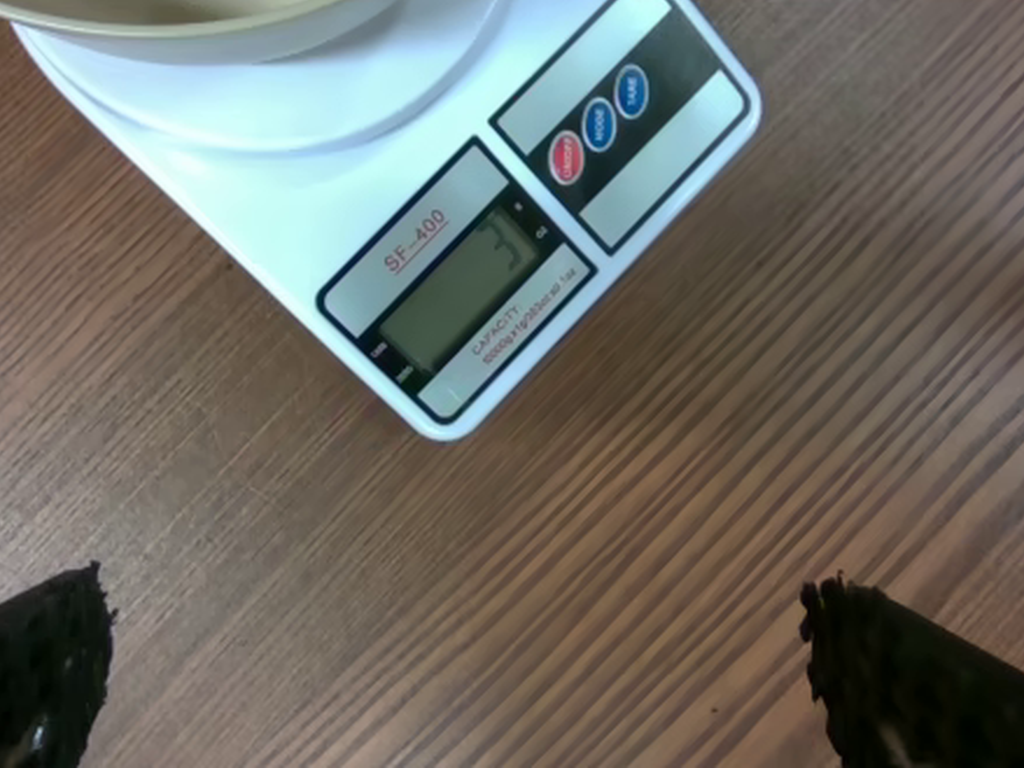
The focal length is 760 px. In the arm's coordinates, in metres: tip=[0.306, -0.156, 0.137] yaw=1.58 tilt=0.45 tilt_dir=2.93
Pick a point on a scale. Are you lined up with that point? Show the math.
Scale: at (437, 171)
Where the gripper would land: (425, 444)
Gap right in the image ≈ 0.002 m
Gap up in the image ≈ 0.082 m
Image right, in the arm's axes = (cos(yaw), sin(yaw)) = (cos(1.58), sin(1.58)) = (-0.009, 1.000)
Image up, in the arm's axes = (-sin(yaw), cos(yaw)) = (-1.000, -0.009)
Move = gap right × image right + gap up × image up = 0.002 × (-0.009, 1.000) + 0.082 × (-1.000, -0.009) = (-0.082, 0.001) m
New position = tip + move = (0.306, -0.156) + (-0.082, 0.001) = (0.224, -0.155) m
Length of the move = √((-0.082)² + 0.001²) = 0.082 m
Lined up (within 0.02 m)? 0.082 ≥ 0.02, so no
